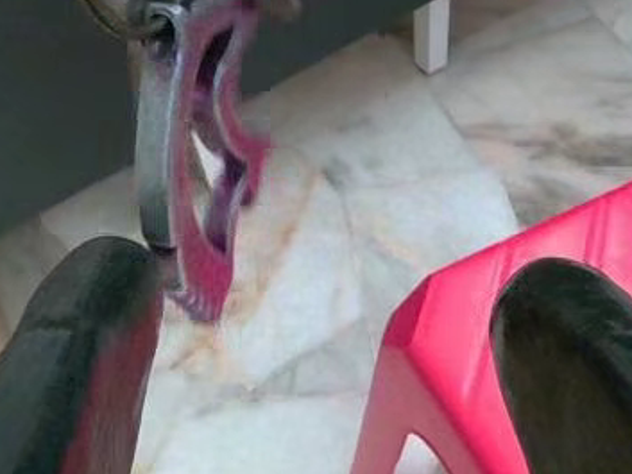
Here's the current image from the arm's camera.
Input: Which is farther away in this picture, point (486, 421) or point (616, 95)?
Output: point (616, 95)
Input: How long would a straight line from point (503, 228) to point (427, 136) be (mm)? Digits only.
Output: 203
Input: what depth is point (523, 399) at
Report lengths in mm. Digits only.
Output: 95
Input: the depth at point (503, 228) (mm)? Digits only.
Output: 1005
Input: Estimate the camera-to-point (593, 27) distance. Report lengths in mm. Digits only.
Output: 1233
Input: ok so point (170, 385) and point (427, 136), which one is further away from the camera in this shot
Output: point (427, 136)
